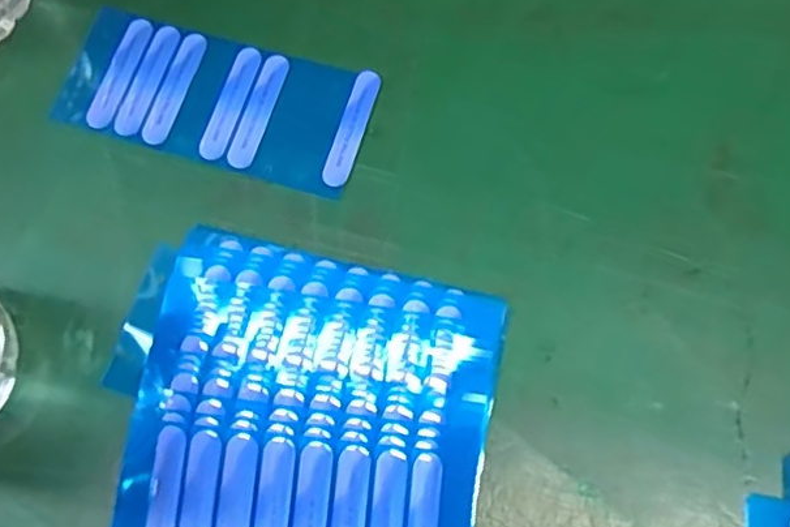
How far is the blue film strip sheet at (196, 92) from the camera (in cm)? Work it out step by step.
Opposite edges: (77, 55), (363, 139)
Real size ≈ 11.9 cm
Apparent size = √((363 - 77)² + (139 - 55)²) = 298 px
Focal length ≈ 730 px
Depth = focal length · real size / apparent size = 730 · 11.9 / 298 = 29.2 cm
